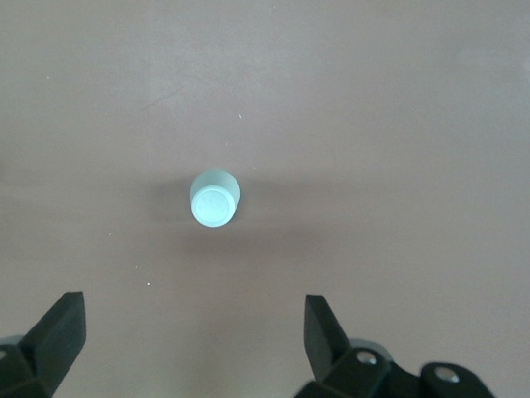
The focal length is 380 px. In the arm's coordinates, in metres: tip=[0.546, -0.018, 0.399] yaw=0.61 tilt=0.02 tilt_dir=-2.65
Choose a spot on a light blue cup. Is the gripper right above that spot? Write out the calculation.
Light blue cup: pixel (215, 189)
Spot straight below the gripper: (217, 185)
Offset right in the picture ≈ -0.002 m
Offset up in the picture ≈ -0.006 m
Picture right, in the arm's axes = (cos(yaw), sin(yaw)) = (cos(0.61), sin(0.61)) = (0.820, 0.573)
Picture up, in the arm's axes = (-sin(yaw), cos(yaw)) = (-0.573, 0.820)
Move = offset right × picture right + offset up × picture up = -0.002 × (0.820, 0.573) + (-0.006) × (-0.573, 0.820) = (0.002, -0.006) m
Goal = tip + move = (0.546, -0.018) + (0.002, -0.006) = (0.548, -0.024) m
Distance to move = √(0.002² + (-0.006)²) = 0.006 m
Lined up (within 0.02 m)? 0.006 < 0.02, so yes
